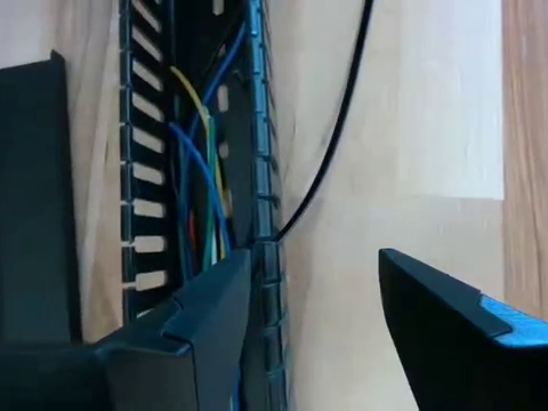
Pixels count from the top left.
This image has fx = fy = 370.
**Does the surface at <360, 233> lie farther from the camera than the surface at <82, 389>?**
Yes

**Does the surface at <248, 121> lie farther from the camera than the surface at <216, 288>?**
Yes

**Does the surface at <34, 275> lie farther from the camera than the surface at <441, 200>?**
Yes

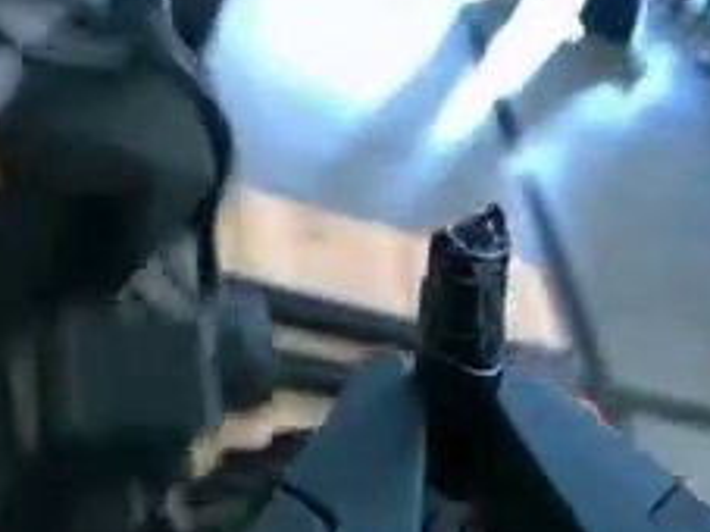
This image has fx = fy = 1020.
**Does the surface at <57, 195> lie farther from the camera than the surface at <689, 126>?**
No

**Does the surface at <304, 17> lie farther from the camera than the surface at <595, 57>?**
No

